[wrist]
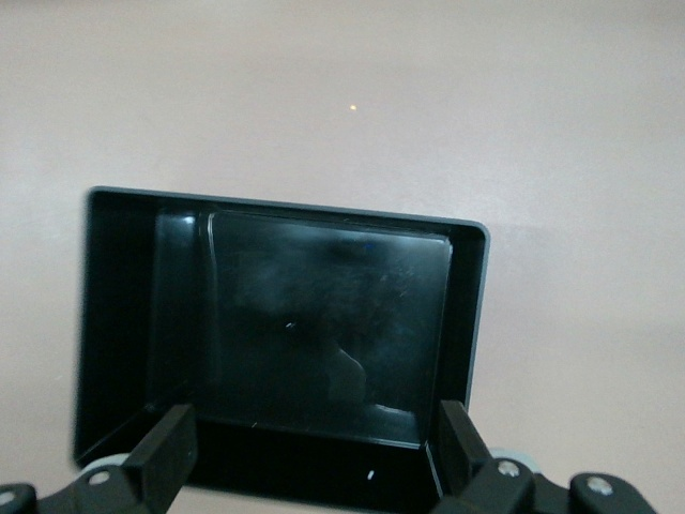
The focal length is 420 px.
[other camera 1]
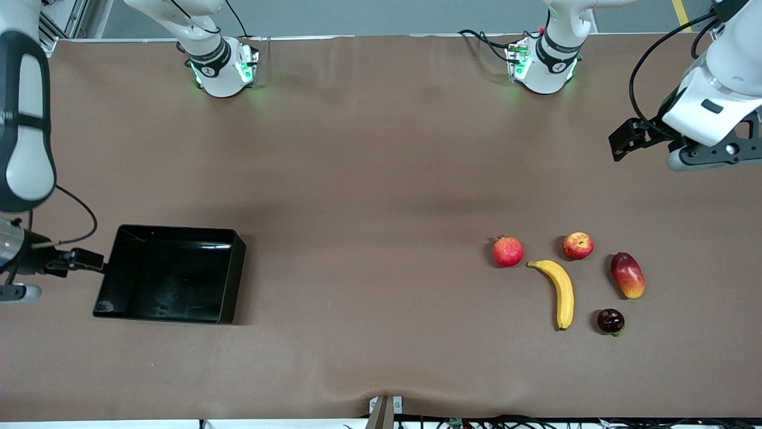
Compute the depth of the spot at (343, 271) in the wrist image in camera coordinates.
About 16.3 inches
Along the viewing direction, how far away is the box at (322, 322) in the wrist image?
About 16.4 inches
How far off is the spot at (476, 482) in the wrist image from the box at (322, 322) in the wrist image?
About 12.7 inches
